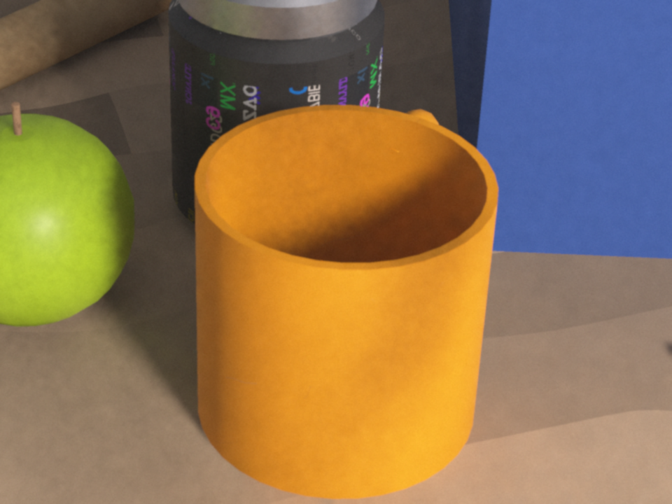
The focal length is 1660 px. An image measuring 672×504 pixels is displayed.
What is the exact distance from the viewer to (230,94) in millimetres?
524

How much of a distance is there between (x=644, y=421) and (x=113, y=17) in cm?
28.8

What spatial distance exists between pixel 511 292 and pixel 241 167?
0.116 metres

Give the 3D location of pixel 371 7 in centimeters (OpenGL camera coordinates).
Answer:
(1.1, 7.8, -53.0)

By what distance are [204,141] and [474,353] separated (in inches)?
5.04

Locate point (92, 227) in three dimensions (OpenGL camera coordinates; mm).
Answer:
(-73, 7, -494)

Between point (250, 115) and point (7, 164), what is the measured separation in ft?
0.267

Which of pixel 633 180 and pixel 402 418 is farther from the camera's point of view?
pixel 633 180

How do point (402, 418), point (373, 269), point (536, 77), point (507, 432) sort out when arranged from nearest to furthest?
point (373, 269) < point (402, 418) < point (507, 432) < point (536, 77)

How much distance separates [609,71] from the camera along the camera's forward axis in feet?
1.729

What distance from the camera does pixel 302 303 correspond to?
42.8cm

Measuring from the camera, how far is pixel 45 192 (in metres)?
0.487

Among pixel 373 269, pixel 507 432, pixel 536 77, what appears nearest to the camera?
pixel 373 269

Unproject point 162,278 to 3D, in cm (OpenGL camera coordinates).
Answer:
(-5.7, -0.9, -54.8)

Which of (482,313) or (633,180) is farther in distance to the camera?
(633,180)

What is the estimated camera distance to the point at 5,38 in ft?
2.069

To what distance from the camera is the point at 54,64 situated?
655 mm

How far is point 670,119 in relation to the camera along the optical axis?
0.536 m

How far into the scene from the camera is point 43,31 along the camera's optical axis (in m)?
0.641

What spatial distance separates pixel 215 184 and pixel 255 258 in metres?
0.048

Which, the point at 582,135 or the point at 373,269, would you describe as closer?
the point at 373,269

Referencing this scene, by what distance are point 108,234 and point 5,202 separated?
3.3cm

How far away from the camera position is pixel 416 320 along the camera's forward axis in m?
0.435
